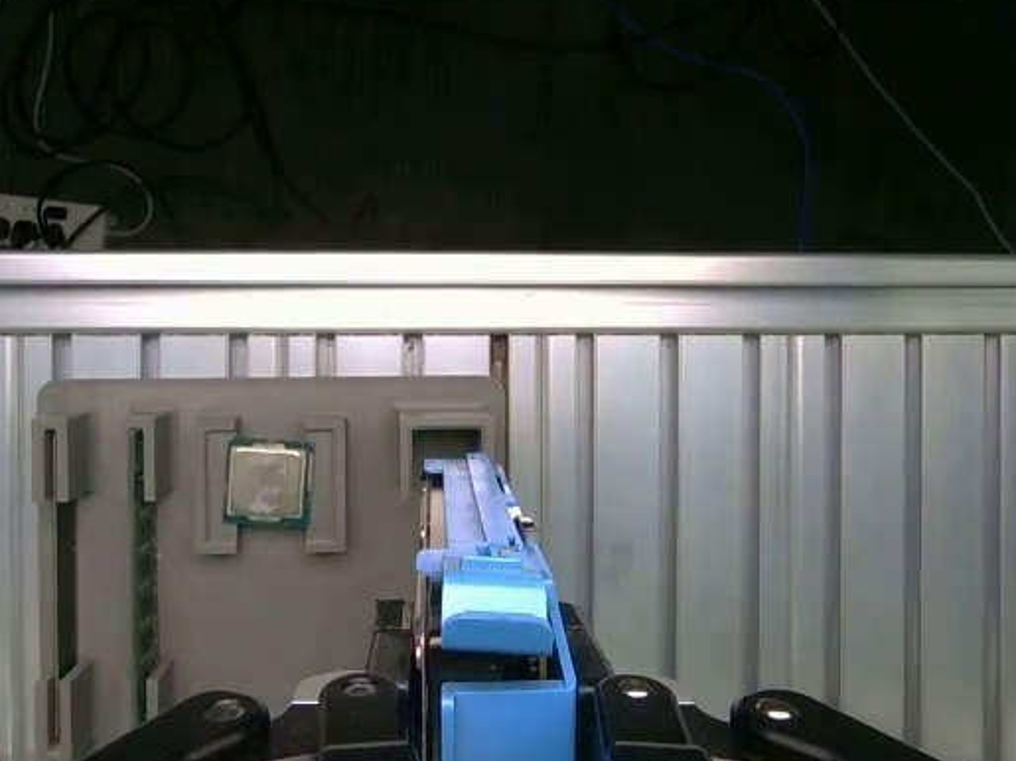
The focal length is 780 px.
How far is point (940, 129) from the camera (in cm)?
121.7
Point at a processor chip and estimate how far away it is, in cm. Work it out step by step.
Position in the image: (269, 474)
Endpoints: (228, 480), (309, 485)
Span in the image = √((309 - 228)² + (485 - 480)²) = 81 px
Actual span ≈ 3.5 cm
Distance = focal length × actual span / span in the image = 780 × 3.5 / 81 = 33.7 cm
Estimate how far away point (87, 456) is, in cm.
33.5
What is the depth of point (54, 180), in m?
1.168
